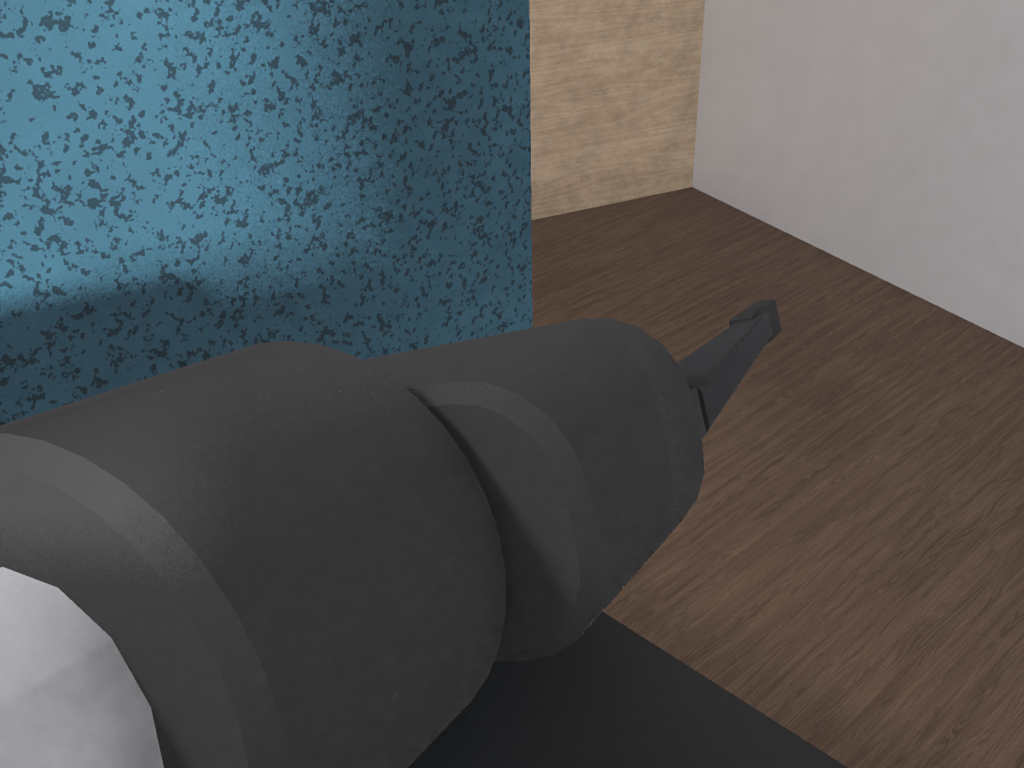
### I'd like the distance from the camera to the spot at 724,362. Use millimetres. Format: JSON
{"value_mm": 239}

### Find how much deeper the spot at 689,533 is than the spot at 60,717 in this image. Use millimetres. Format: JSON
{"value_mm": 1877}

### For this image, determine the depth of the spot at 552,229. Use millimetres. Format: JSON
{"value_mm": 3330}

